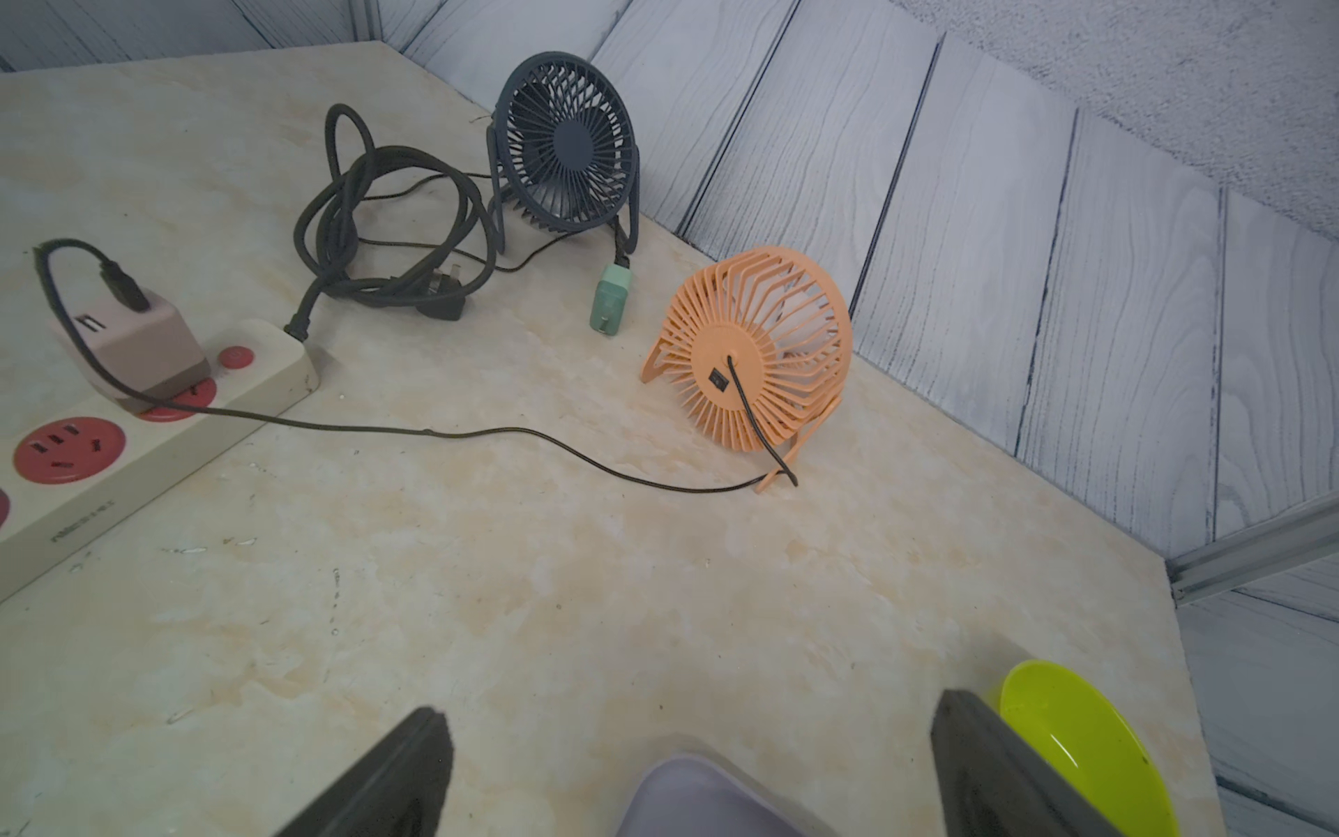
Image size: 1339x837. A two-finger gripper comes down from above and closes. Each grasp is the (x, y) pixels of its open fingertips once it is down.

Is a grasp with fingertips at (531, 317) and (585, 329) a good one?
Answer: No

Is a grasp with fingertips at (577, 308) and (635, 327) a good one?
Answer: Yes

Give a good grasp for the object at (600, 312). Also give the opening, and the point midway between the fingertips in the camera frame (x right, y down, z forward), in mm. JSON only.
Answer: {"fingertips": [[581, 302], [633, 316]], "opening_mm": 47, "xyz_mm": [-50, -114, 419]}

